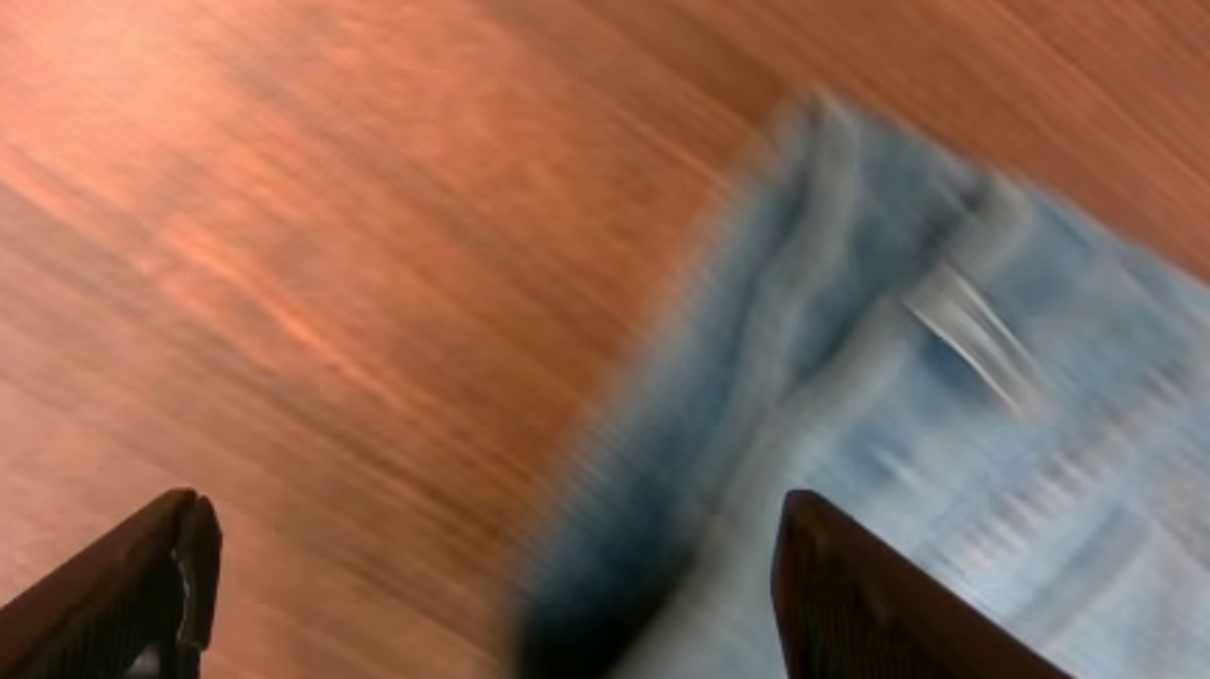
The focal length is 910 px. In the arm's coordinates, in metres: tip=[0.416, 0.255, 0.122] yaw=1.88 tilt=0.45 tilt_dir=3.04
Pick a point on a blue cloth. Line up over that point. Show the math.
Blue cloth: pixel (927, 354)
Spot straight below the gripper: (398, 327)
Error right in the image ≈ 0.151 m
Error up in the image ≈ -0.013 m
Image right, in the arm's axes = (cos(yaw), sin(yaw)) = (cos(1.88), sin(1.88)) = (-0.304, 0.953)
Image up, in the arm's axes = (-sin(yaw), cos(yaw)) = (-0.953, -0.304)
Move = error right * image right + error up * image up = 0.151 * (-0.304, 0.953) + (-0.013) * (-0.953, -0.304) = (-0.034, 0.148) m
Target = tip + move = (0.416, 0.255) + (-0.034, 0.148) = (0.382, 0.403) m
Distance to move = sqrt((-0.034)^2 + 0.148^2) = 0.152 m
Lined up already (within 0.02 m)? 0.152 >= 0.02, so no
